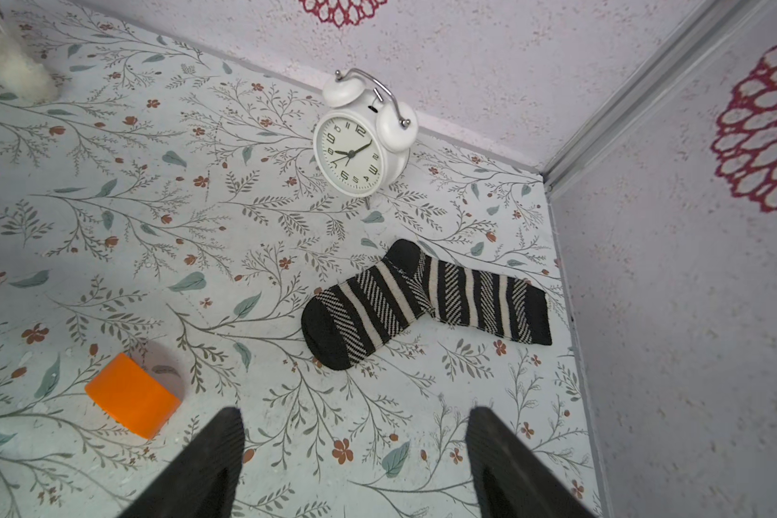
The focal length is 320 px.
How far across, left or right, is the orange half-round brick near (126, 392) from the jaws (inches)? Round it. Say it as you would aloud.
Answer:
Seven inches to the left.
Horizontal alignment with the striped sock near (366, 309) requires moving which way, left or right?
Answer:
Right.
For the TCP to reach the white alarm clock, what translation is needed in the TCP frame (inches)? Round it. Say it as you would aloud.
Answer:
Zero inches to the right; one inch up; twelve inches forward.
